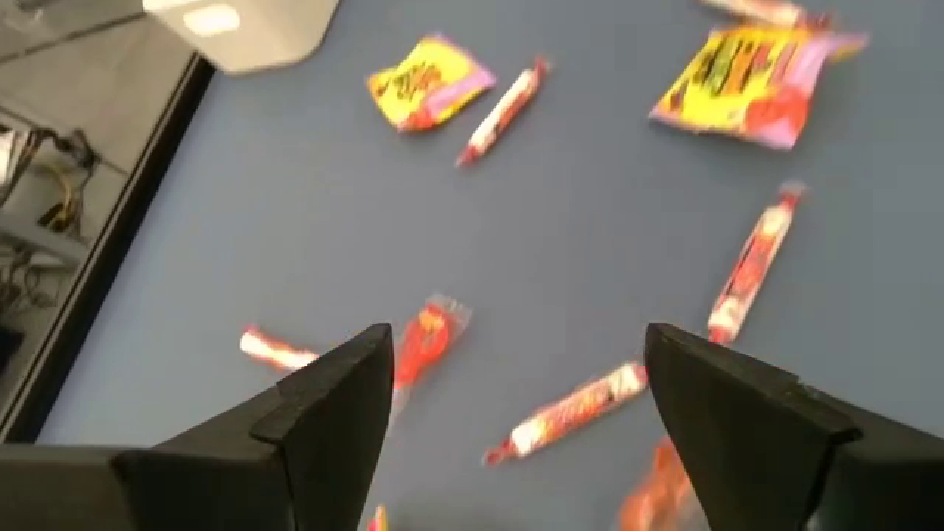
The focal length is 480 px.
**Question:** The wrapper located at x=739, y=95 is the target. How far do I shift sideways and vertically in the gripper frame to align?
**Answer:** Right by 122 millimetres, up by 57 millimetres

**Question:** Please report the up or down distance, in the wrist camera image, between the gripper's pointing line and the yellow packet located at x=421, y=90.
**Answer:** Up by 59 millimetres

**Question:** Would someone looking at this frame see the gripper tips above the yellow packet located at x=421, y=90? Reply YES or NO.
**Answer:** NO

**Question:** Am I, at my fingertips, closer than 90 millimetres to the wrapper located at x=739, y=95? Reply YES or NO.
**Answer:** NO

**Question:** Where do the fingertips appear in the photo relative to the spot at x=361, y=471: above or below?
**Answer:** Above

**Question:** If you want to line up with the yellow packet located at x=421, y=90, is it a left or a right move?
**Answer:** Left

